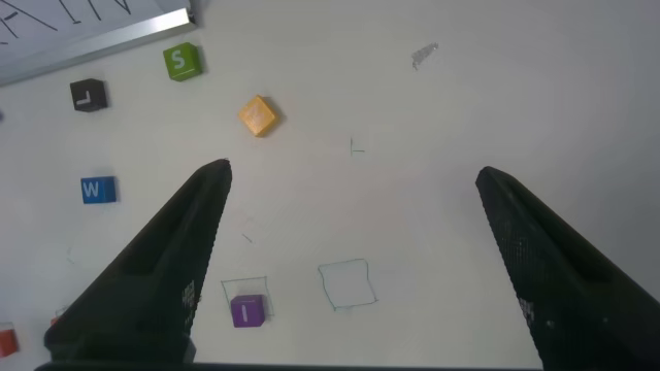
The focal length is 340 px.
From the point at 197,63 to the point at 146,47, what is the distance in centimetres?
6.8

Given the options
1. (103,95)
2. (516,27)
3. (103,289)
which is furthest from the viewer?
(103,95)

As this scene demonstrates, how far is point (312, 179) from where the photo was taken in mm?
337

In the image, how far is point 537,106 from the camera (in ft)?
0.966

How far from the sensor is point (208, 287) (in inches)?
14.44

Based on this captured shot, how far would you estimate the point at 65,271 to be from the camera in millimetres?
401

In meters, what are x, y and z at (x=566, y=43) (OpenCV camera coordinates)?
(0.207, -0.126, 0.286)

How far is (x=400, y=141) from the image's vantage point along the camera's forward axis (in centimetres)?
31.9

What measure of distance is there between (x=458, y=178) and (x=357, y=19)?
0.585 feet

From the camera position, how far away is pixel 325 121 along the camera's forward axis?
330 millimetres

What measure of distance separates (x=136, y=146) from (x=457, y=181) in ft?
1.114

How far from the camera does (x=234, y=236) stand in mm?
357

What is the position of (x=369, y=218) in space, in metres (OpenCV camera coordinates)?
(0.042, 0.029, 0.330)

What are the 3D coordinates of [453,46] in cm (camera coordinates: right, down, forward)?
(11.4, -13.0, 30.3)

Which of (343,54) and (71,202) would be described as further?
(71,202)

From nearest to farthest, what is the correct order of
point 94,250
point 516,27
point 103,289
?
1. point 103,289
2. point 516,27
3. point 94,250

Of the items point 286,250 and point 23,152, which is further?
point 23,152

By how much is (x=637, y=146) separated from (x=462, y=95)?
0.498ft

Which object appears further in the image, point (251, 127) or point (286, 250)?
point (286, 250)

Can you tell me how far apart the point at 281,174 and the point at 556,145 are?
0.840ft

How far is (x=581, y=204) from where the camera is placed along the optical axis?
295 mm

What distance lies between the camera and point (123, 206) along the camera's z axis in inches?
14.87

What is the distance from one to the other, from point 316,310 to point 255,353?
8.7 cm
